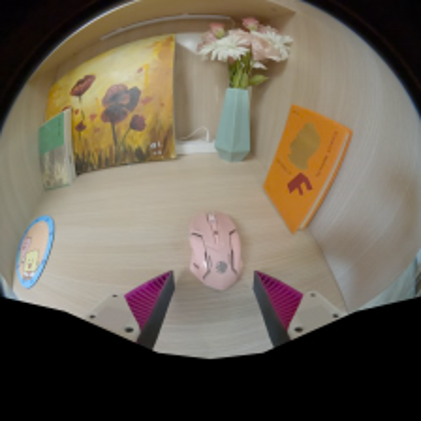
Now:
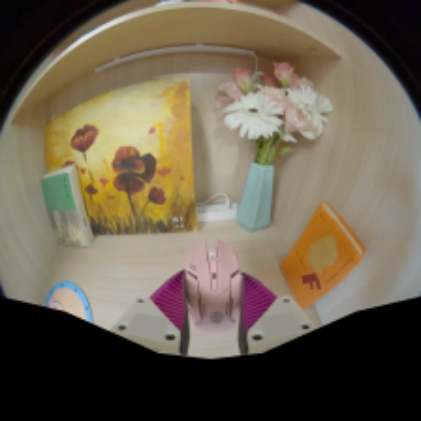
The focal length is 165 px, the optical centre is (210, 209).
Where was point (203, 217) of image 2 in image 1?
[183, 148]
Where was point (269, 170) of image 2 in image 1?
[243, 93]
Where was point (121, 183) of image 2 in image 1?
[107, 115]
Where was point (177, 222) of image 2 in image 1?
[155, 148]
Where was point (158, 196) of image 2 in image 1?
[139, 123]
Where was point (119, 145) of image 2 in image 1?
[110, 84]
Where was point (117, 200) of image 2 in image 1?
[102, 131]
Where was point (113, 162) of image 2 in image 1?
[103, 98]
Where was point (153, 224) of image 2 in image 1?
[132, 152]
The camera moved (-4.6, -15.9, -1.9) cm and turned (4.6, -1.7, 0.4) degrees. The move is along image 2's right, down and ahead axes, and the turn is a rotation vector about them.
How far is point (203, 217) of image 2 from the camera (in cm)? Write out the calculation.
Match in image 1: (183, 148)
Lens distortion: too large to triangulate
Estimated depth ≈ 48.2 cm
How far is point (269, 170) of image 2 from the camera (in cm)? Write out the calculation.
Match in image 1: (243, 93)
Lens distortion: too large to triangulate
Estimated depth ≈ 34.3 cm
